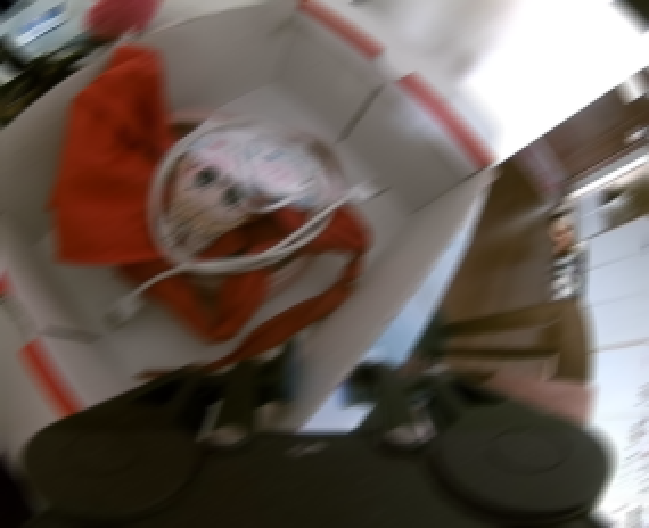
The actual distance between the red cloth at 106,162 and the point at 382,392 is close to 156mm.
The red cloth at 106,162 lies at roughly 112mm from the camera.
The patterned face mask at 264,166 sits 168mm from the camera.
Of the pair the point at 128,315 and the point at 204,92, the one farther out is the point at 204,92.
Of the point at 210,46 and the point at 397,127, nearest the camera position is the point at 210,46.
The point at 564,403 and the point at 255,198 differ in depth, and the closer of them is the point at 255,198.
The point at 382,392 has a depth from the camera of 75mm.
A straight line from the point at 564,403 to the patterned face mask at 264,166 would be 476mm long.
